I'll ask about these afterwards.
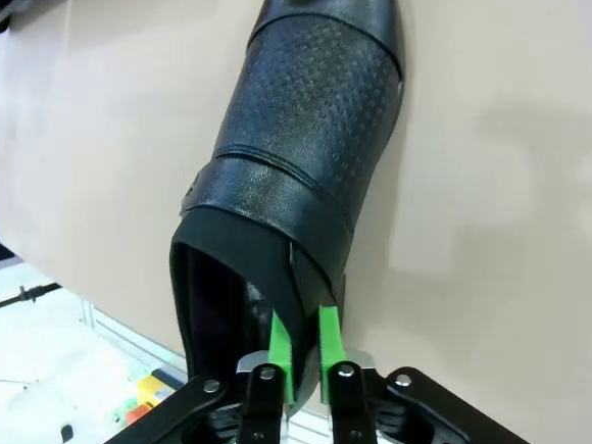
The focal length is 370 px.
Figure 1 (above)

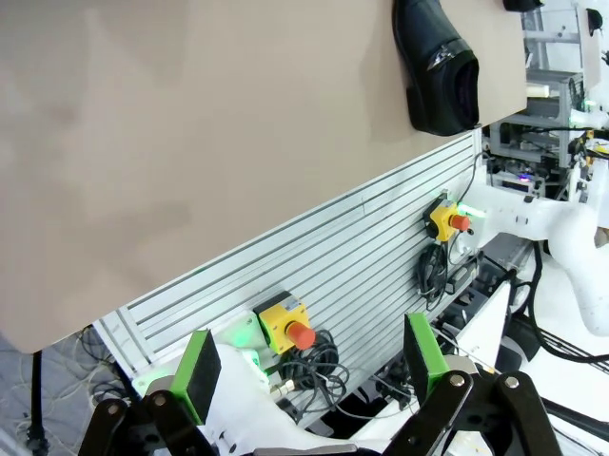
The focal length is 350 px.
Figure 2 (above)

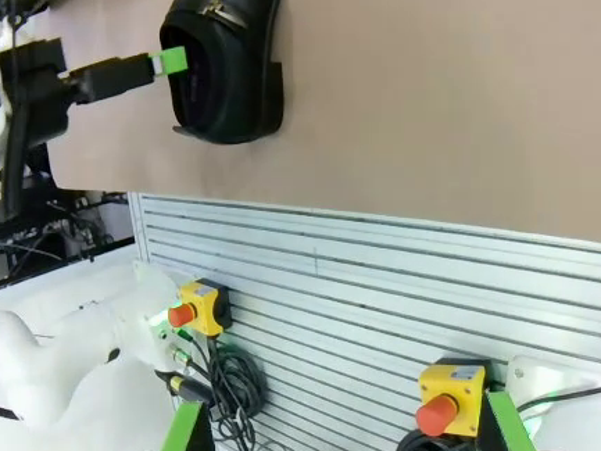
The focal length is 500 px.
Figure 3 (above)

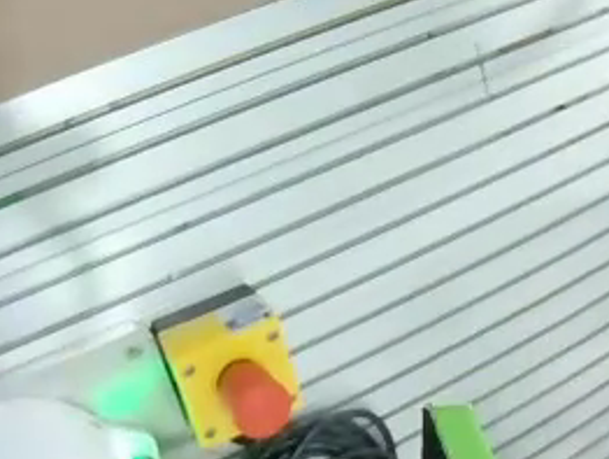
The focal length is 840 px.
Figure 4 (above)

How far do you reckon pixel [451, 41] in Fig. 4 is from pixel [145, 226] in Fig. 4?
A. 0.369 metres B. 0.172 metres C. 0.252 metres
C. 0.252 metres
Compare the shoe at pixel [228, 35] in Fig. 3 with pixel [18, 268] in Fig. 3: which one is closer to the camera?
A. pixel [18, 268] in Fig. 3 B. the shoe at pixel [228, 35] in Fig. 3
B. the shoe at pixel [228, 35] in Fig. 3
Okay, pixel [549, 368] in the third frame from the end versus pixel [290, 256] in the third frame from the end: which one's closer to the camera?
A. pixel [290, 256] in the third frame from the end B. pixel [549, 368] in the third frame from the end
A. pixel [290, 256] in the third frame from the end
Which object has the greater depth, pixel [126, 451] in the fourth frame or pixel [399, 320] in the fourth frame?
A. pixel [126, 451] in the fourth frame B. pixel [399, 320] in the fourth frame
B. pixel [399, 320] in the fourth frame
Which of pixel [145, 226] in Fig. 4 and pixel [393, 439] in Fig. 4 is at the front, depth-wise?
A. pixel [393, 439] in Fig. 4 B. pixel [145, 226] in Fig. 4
B. pixel [145, 226] in Fig. 4
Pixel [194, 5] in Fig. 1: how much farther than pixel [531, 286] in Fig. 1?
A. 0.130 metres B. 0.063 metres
B. 0.063 metres
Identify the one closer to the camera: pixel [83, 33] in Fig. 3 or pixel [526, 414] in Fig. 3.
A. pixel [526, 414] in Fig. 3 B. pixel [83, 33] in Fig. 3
A. pixel [526, 414] in Fig. 3
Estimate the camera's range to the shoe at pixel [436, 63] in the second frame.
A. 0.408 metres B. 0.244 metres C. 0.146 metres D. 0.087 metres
A. 0.408 metres
